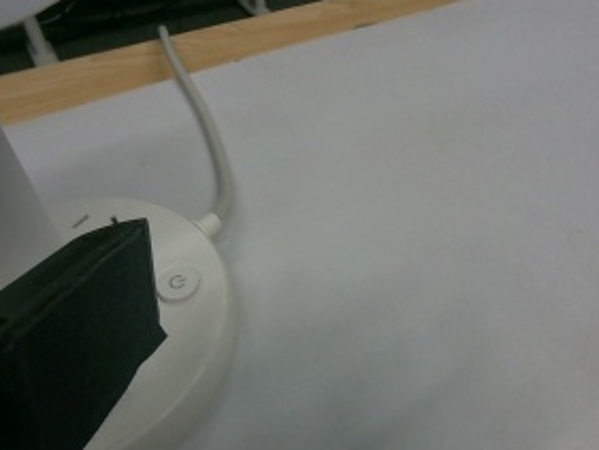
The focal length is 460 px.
### How far off is the spot at <47, 297> from whoever took this picture? Use cm. No need to be exact. Return JSON.
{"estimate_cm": 7}

### The spot at <79, 316> or the spot at <386, 440>, which one's closer? Return JSON.
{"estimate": "spot at <79, 316>"}

### The spot at <278, 88> further away than the spot at <158, 259>? Return JSON.
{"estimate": true}

### Could you estimate how far the spot at <135, 444> is from the camera? Use cm. No need to be exact. Return JSON.
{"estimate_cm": 15}

### What's the depth of the spot at <165, 414> in this frame? Use cm. No need to be exact. Return JSON.
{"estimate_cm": 16}

